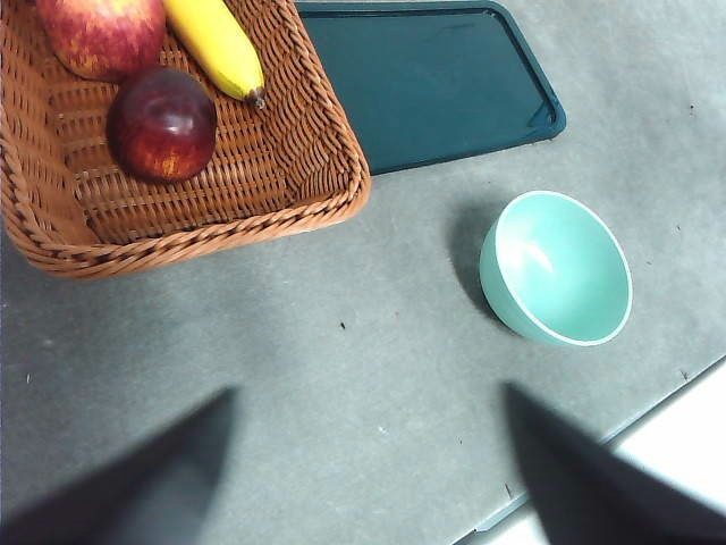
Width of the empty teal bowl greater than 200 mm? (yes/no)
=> No
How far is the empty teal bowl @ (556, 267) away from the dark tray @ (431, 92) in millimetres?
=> The dark tray lies at a distance from the empty teal bowl of about 190 mm.
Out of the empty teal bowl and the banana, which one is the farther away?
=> Of the pair the empty teal bowl and the banana, the one farther out is the empty teal bowl.
